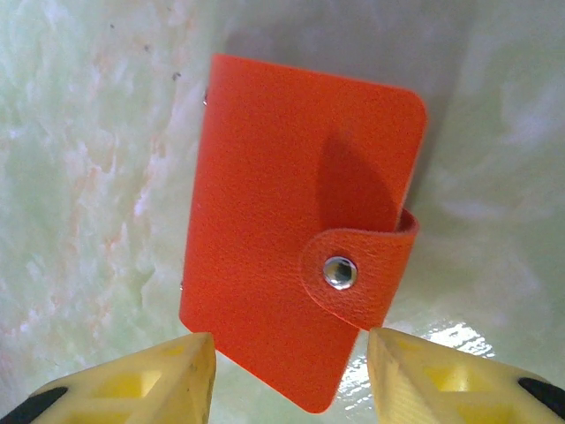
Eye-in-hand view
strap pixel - (x=362, y=274)
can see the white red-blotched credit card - No.
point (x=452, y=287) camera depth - 103 millimetres.
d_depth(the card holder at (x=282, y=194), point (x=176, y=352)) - 25 millimetres.
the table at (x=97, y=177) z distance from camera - 172 millimetres.
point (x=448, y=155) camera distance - 96 millimetres.
